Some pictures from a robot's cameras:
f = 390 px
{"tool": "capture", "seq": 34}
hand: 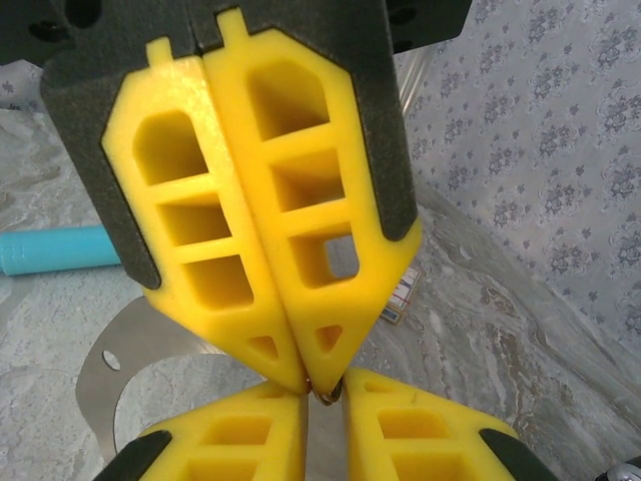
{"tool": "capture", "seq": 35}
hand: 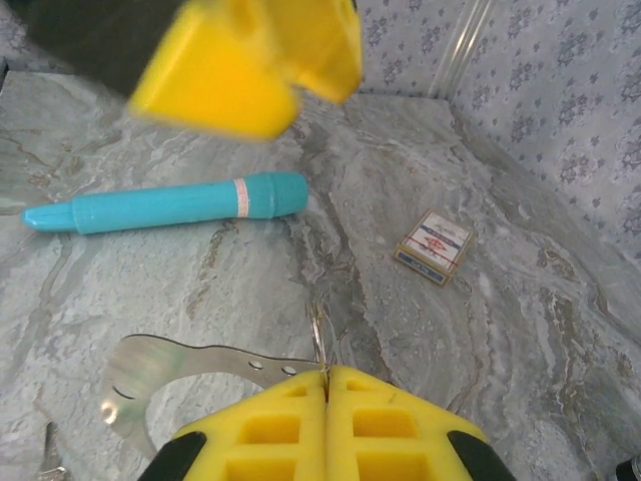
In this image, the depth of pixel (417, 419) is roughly 6.7 centimeters.
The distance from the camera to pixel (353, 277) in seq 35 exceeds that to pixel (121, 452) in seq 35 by 14.1 centimeters.
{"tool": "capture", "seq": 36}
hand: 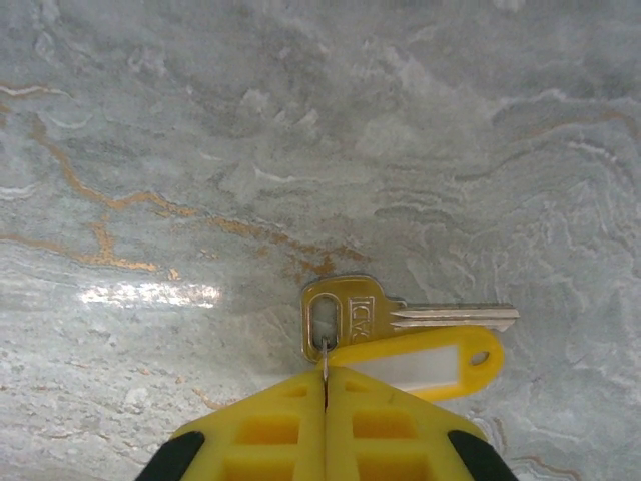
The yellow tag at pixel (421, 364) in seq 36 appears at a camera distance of 10.0 centimeters.
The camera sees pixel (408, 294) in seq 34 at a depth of 39.8 centimeters.
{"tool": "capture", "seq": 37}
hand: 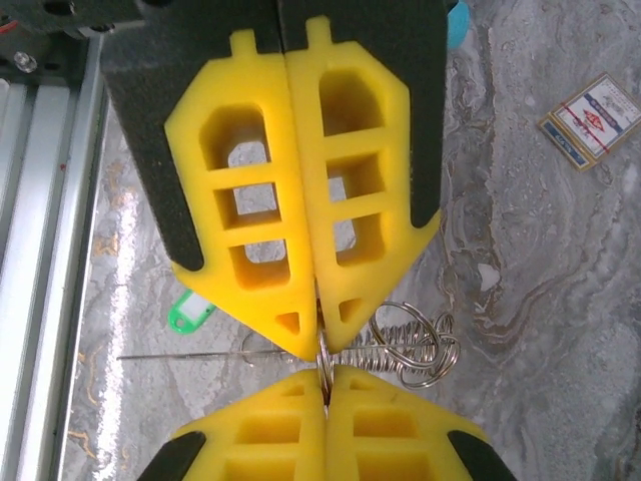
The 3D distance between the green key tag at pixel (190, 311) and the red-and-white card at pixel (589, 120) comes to 36.6 centimeters.
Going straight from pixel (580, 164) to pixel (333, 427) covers 36.9 centimeters.
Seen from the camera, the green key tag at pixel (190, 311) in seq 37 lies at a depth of 26.1 centimeters.
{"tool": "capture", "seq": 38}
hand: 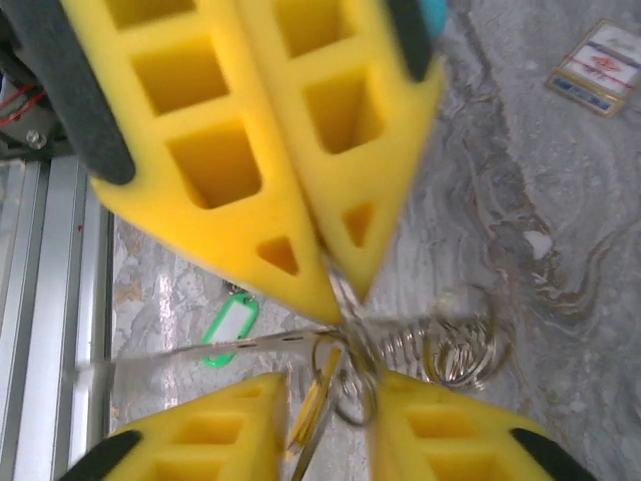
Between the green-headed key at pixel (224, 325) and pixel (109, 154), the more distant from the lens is the green-headed key at pixel (224, 325).
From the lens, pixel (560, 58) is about 35.0 centimeters away.
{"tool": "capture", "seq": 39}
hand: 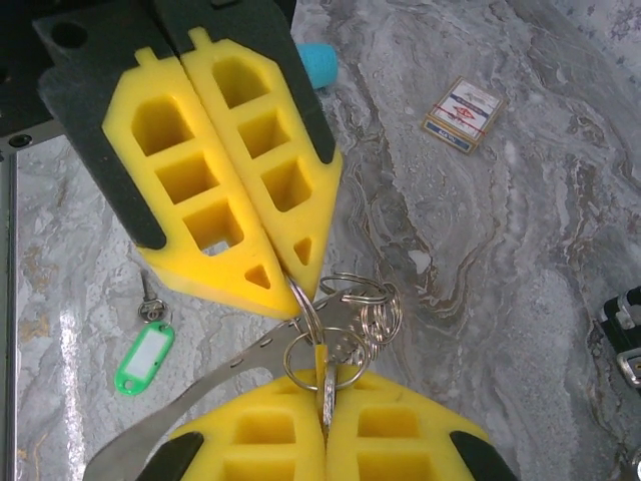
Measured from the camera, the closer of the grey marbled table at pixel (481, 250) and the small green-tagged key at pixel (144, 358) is the small green-tagged key.
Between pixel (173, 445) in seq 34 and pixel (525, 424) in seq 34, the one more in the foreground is pixel (173, 445) in seq 34.
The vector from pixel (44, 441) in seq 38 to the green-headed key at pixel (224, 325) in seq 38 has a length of 11.7 centimeters.
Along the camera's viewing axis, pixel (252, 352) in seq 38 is 23.9 centimeters out.
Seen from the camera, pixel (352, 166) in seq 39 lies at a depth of 36.4 centimeters.
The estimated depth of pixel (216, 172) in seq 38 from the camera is 5.9 centimeters.
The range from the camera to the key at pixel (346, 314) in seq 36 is 9.6 centimeters.
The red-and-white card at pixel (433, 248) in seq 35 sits 38.8 centimeters from the camera.
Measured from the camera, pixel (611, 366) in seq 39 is 30.2 centimeters away.
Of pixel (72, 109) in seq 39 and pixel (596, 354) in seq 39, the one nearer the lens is pixel (72, 109) in seq 39.
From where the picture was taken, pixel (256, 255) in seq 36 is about 9.2 centimeters away.
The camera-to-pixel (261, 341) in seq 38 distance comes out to 24.2 centimeters.
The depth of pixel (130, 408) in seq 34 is 24.1 centimeters.
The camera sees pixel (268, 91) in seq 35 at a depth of 9.6 centimeters.
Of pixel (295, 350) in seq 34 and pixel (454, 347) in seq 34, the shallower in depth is pixel (295, 350) in seq 34.
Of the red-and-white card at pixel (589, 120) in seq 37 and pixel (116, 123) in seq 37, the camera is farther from the red-and-white card at pixel (589, 120) in seq 37.
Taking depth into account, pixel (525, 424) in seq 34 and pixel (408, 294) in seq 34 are 15.0 centimeters apart.
